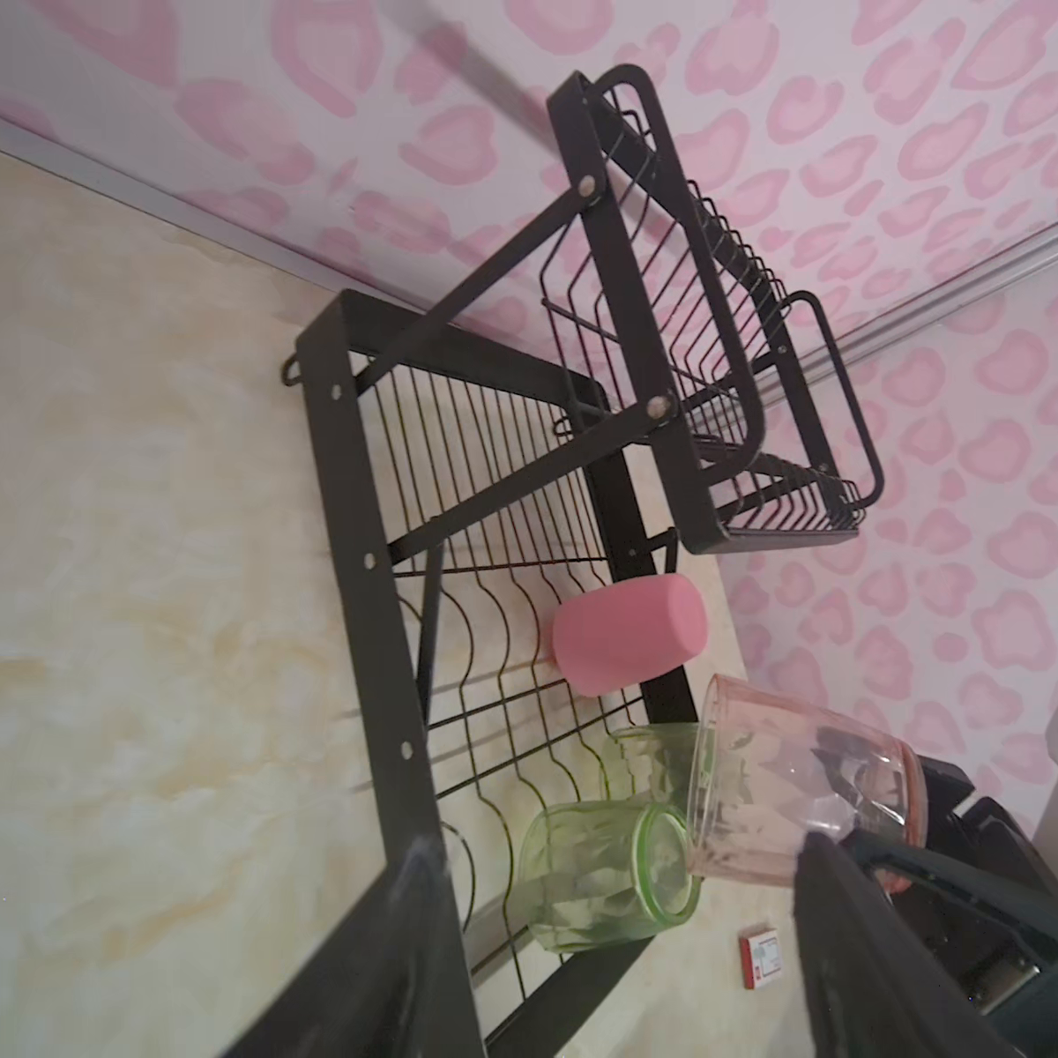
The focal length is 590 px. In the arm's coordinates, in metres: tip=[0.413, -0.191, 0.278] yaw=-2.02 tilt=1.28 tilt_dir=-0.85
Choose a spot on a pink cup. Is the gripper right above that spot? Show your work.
Pink cup: at (629, 629)
Spot straight below the gripper: (48, 937)
Offset right in the image ≈ 0.237 m
Offset up in the image ≈ 0.182 m
Image right, in the arm's axes = (cos(yaw), sin(yaw)) = (cos(-2.02), sin(-2.02)) = (-0.434, -0.901)
Image up, in the arm's axes = (-sin(yaw), cos(yaw)) = (0.901, -0.434)
Move = offset right × image right + offset up × image up = 0.237 × (-0.434, -0.901) + 0.182 × (0.901, -0.434) = (0.061, -0.293) m
New position = tip + move = (0.413, -0.191) + (0.061, -0.293) = (0.474, -0.484) m
Length of the move = √(0.061² + (-0.293)²) = 0.299 m
Lined up (within 0.02 m)? 0.299 ≥ 0.02, so no
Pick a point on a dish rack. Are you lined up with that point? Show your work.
Dish rack: at (470, 438)
Spot straight below the gripper: (48, 937)
Offset right in the image ≈ 0.130 m
Offset up in the image ≈ 0.326 m
Image right, in the arm's axes = (cos(yaw), sin(yaw)) = (cos(-2.02), sin(-2.02)) = (-0.434, -0.901)
Image up, in the arm's axes = (-sin(yaw), cos(yaw)) = (0.901, -0.434)
Move = offset right × image right + offset up × image up = 0.130 × (-0.434, -0.901) + 0.326 × (0.901, -0.434) = (0.237, -0.259) m
New position = tip + move = (0.413, -0.191) + (0.237, -0.259) = (0.650, -0.450) m
Length of the move = √(0.237² + (-0.259)²) = 0.351 m
Lined up (within 0.02 m)? 0.351 ≥ 0.02, so no
